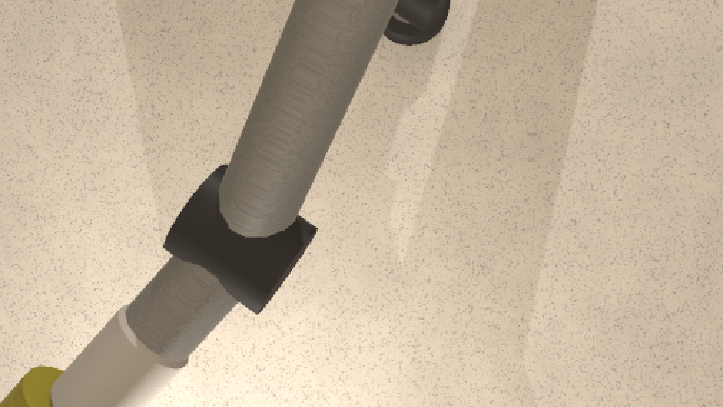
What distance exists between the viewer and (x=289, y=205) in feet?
1.46

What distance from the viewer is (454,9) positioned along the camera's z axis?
0.85 metres

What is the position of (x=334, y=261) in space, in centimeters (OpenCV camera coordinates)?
(-2.6, 5.4, 86.4)

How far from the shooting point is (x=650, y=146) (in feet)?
2.79

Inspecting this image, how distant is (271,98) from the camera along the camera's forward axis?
0.41 metres

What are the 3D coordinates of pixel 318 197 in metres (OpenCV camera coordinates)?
(-0.041, -0.006, 0.863)

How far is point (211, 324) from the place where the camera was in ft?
1.56

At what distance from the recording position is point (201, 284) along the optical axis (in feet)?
1.52

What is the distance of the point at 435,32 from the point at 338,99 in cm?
44.0

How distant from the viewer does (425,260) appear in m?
0.86

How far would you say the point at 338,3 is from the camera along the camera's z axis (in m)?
0.38

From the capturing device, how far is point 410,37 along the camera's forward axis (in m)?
0.82

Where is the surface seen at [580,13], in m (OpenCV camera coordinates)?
(0.205, -0.177, 0.850)
